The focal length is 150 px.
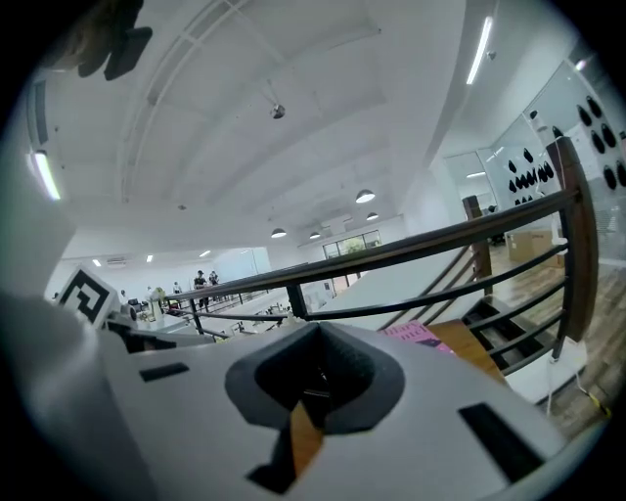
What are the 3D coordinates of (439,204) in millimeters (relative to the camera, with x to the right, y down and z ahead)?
(2405, -905, 2396)

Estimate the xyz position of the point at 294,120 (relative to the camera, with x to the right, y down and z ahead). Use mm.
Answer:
(-471, -2451, 2261)

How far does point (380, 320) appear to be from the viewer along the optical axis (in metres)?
1.748

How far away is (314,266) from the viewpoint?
591mm

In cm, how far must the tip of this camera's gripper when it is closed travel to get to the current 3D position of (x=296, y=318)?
50.0

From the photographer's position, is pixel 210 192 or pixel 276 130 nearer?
pixel 276 130

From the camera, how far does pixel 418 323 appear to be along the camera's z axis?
36.4 cm

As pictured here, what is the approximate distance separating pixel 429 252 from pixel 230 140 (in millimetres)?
3476

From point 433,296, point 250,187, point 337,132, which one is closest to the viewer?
point 433,296

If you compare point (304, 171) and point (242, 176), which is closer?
point (242, 176)

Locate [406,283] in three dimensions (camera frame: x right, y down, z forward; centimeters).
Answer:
(110.2, 43.5, 168.6)

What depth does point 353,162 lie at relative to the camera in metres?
3.713

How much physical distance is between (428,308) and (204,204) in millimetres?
5419

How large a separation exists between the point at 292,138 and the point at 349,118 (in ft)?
4.113

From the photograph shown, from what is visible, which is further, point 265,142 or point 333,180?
point 333,180

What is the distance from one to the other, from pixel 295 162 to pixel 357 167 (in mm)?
1813

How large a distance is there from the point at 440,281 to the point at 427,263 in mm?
272

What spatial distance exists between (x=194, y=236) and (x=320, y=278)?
462.6cm

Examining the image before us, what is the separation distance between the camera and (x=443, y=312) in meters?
1.394

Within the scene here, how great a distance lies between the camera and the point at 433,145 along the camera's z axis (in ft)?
5.265

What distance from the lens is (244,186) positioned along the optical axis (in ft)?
11.720

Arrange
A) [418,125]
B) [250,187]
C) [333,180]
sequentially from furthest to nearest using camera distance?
[333,180] → [250,187] → [418,125]

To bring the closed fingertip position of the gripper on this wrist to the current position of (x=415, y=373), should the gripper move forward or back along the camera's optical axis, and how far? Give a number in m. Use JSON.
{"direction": "back", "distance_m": 0.068}

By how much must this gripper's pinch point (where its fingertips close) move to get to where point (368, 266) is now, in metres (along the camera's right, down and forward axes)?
(0.182, 0.010, 0.404)

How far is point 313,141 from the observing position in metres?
2.844

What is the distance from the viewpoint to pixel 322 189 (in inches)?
182.76

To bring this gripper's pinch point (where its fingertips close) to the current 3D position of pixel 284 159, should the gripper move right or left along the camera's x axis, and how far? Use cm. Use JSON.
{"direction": "left", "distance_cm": 84.0}
